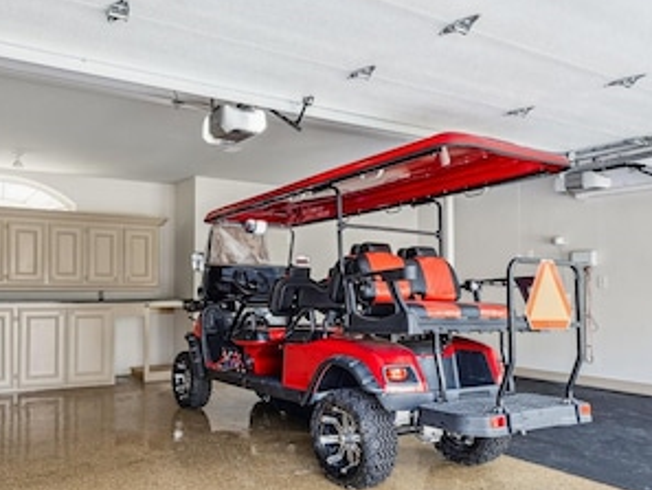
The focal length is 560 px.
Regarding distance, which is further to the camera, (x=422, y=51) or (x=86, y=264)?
(x=86, y=264)

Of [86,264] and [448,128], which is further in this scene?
[86,264]

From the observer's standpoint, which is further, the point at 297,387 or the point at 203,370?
the point at 203,370

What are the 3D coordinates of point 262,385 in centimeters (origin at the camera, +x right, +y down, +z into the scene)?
(-52, 109, 420)

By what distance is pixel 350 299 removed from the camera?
347 centimetres

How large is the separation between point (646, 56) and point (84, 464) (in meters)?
4.15

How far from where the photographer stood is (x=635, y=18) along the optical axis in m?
3.04

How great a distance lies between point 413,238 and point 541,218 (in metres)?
1.86

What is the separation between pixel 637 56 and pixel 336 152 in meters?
3.30

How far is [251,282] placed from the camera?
551cm

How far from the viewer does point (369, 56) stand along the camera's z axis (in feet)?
10.8

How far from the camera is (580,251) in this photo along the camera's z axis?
8.47 meters

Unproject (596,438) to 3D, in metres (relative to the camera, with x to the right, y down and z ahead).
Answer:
(2.20, 1.66, 5.18)

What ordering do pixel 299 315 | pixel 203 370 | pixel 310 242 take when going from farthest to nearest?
pixel 310 242, pixel 203 370, pixel 299 315

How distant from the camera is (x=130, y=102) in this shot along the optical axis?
436 cm

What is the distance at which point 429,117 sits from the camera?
4535 mm

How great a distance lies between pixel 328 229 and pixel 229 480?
576cm

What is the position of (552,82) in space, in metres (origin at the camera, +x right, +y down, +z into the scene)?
(1.33, -0.99, 3.88)

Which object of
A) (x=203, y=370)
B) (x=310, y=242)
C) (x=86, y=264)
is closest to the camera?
(x=203, y=370)

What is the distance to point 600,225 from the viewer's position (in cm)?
841

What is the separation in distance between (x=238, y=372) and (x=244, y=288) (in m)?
1.03

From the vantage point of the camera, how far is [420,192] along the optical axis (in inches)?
167

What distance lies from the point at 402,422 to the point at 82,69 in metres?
2.96
